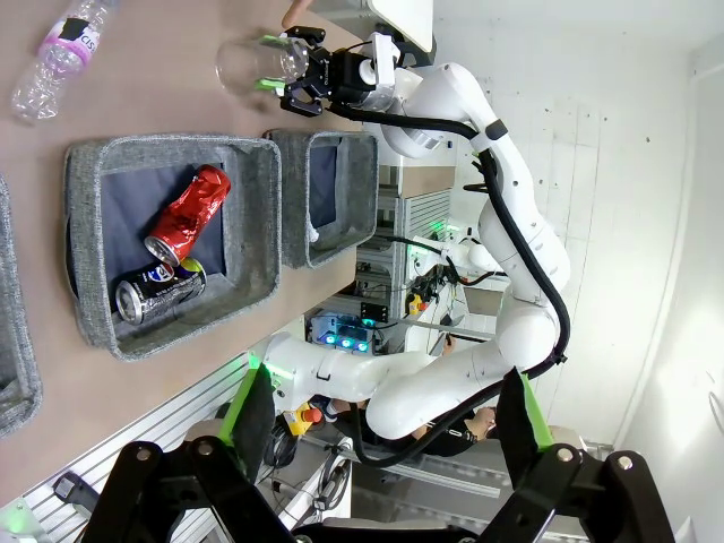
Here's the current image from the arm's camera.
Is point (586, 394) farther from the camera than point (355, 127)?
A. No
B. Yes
B.
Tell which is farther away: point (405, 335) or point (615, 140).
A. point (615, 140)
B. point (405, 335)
A.
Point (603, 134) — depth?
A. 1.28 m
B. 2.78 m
B.
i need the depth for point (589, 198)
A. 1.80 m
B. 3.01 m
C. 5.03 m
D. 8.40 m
B.
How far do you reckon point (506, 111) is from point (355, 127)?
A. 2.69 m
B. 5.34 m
A.
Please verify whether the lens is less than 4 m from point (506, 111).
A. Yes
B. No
A.
